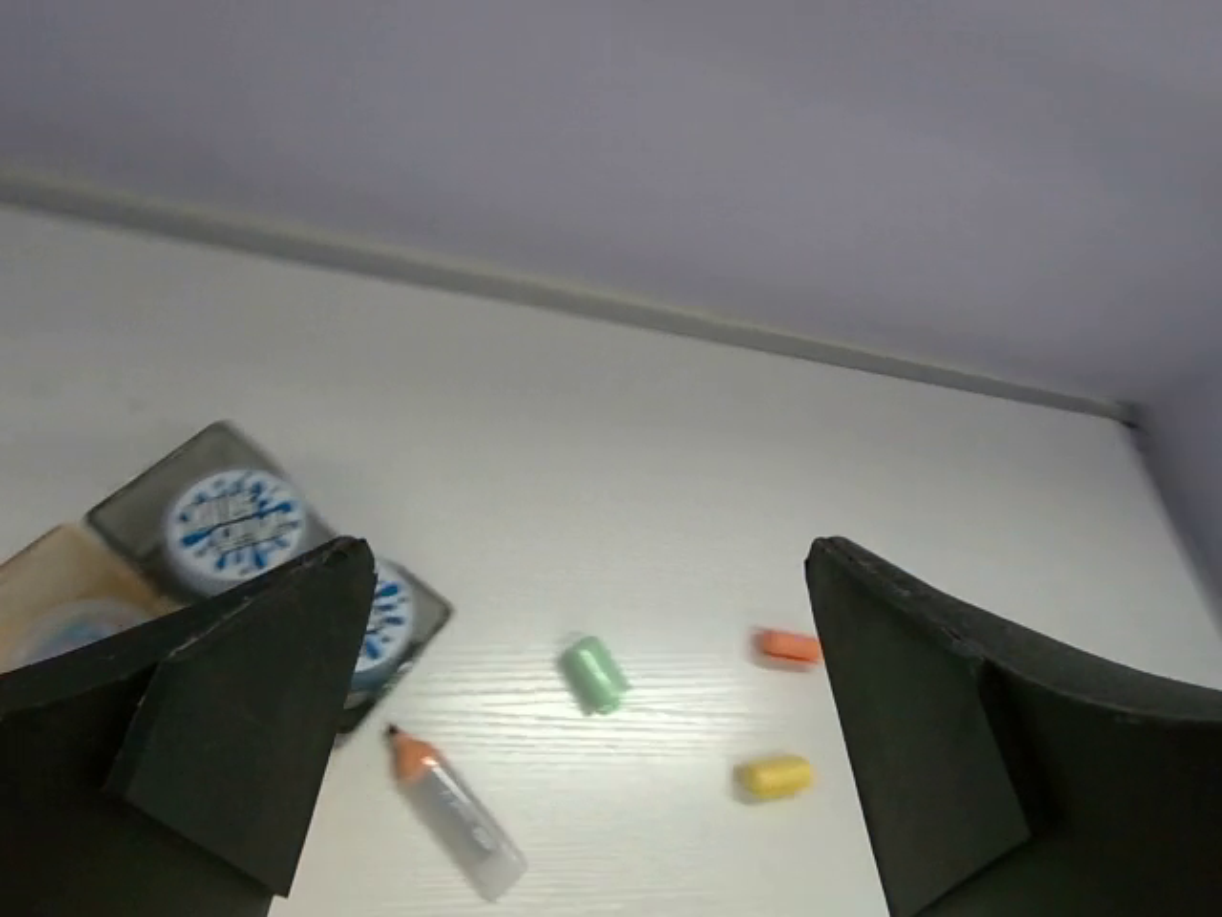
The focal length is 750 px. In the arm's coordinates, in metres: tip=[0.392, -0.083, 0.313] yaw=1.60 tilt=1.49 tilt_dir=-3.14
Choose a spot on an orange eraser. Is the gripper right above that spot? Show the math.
Orange eraser: at (778, 644)
Spot straight below the gripper: (398, 809)
Gap right in the picture ~ 0.228 m
Gap up in the picture ~ 0.113 m
Picture right, in the arm's axes = (cos(yaw), sin(yaw)) = (cos(1.60), sin(1.60)) = (-0.029, 1.000)
Picture up, in the arm's axes = (-sin(yaw), cos(yaw)) = (-1.000, -0.029)
Move = gap right * picture right + gap up * picture up = 0.228 * (-0.029, 1.000) + 0.113 * (-1.000, -0.029) = (-0.120, 0.225) m
Goal = tip + move = (0.392, -0.083) + (-0.120, 0.225) = (0.272, 0.142) m
Distance to move = sqrt((-0.120)**2 + 0.225**2) = 0.255 m
Lined up (within 0.02 m)? 0.255 >= 0.02, so no
